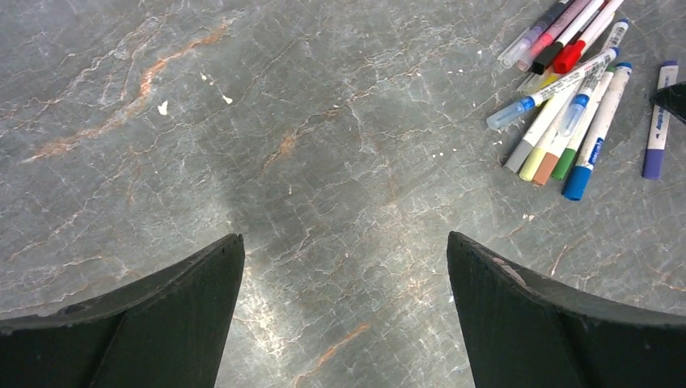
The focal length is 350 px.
In this picture, how far from the camera is the spot at (565, 228)? Roughly is fine. approx. 340 millimeters
Who is nearer to the camera, the spot at (548, 293) or the spot at (442, 48)? the spot at (548, 293)
how much further back is the spot at (464, 66) compared to the spot at (100, 86)
Roughly is fine. approx. 60 millimeters
What's the spatial distance between the spot at (464, 66) and the spot at (442, 48)? Roughly is fine. approx. 26 millimeters
What is the true 3D distance from the spot at (565, 228) to the spot at (645, 314)? Roughly is fine. approx. 308 millimeters
Does the gap between the lens and the spot at (114, 107) exceed 600 millimeters? no
what is distance of the spot at (645, 314) to the camera
Roughly is fine. approx. 72 millimeters
For the log: distance between the spot at (548, 293) and the spot at (114, 107)? Roughly is fine. approx. 293 millimeters
